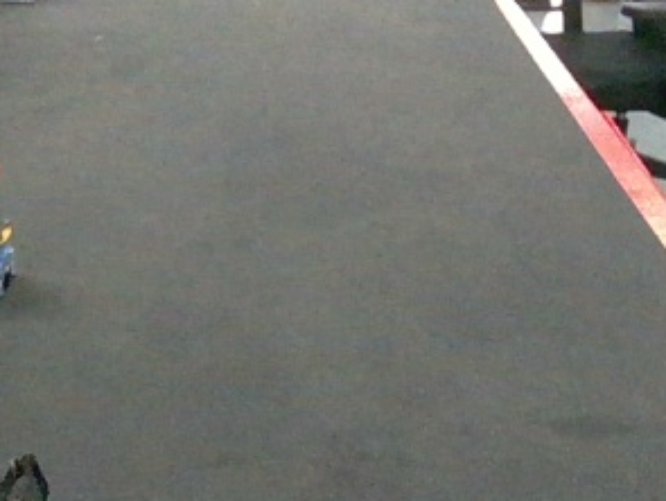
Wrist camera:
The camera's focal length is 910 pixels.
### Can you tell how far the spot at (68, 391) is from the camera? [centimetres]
approx. 46.4 cm

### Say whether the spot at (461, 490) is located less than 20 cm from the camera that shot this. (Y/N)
N

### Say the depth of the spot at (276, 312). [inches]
approx. 21.2 in

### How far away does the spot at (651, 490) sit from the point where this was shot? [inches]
approx. 16.1 in

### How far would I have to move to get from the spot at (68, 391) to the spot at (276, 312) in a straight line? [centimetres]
approx. 13.2 cm

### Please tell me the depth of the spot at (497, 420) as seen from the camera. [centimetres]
approx. 45.1 cm

